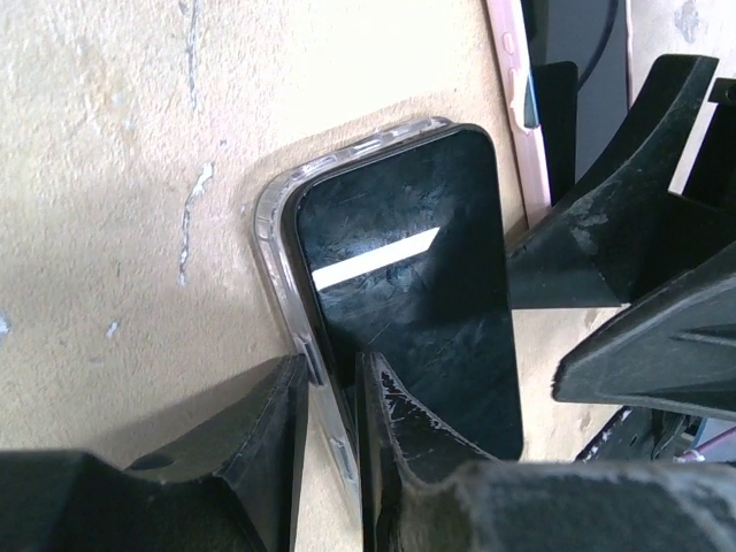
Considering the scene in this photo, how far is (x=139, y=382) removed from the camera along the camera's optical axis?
4.76 inches

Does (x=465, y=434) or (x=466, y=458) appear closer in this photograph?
(x=466, y=458)

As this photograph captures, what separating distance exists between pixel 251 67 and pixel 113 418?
0.302 ft

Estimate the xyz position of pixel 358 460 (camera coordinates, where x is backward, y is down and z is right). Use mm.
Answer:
(-154, 58, -3)

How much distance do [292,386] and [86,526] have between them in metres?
0.081

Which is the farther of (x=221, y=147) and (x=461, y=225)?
(x=461, y=225)

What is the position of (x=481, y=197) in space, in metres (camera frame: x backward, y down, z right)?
(-0.158, -0.025, 0.036)

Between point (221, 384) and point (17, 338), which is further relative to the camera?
point (221, 384)

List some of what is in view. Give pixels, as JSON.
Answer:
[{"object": "clear plastic case", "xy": [270, 231]}]

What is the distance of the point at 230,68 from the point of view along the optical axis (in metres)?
0.117

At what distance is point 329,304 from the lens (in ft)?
0.448

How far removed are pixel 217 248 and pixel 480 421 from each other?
0.117 m

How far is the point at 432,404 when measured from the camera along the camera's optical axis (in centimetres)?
16.9

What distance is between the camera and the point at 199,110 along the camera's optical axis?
11.5 cm

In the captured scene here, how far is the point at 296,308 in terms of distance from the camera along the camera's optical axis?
0.138m

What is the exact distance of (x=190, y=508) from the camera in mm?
45

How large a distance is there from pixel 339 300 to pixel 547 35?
12.3 cm

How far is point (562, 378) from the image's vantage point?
13.8 centimetres
